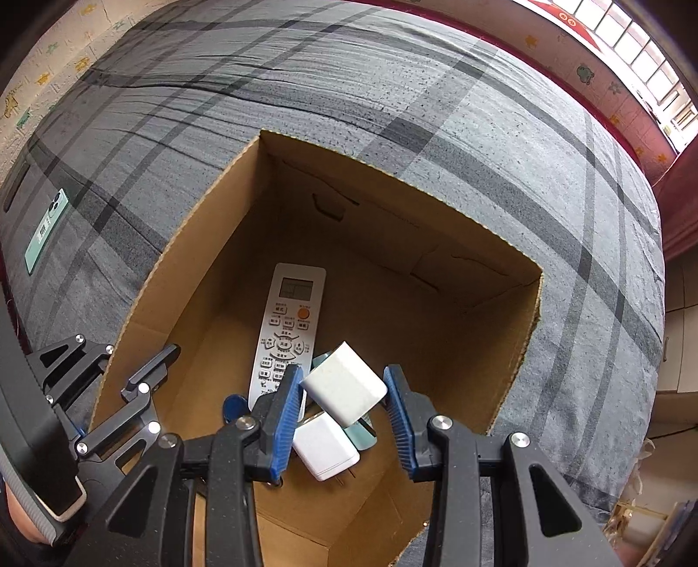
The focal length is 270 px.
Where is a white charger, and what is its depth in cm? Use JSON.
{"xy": [345, 386], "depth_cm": 11.2}
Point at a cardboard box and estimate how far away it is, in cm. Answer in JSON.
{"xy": [425, 292], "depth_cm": 24.6}
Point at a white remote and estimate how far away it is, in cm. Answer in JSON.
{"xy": [289, 326], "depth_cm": 21.8}
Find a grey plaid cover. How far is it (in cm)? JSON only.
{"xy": [410, 95], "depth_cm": 30.8}
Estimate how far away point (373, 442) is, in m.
0.198
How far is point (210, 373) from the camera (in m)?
0.226
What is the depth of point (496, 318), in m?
0.176
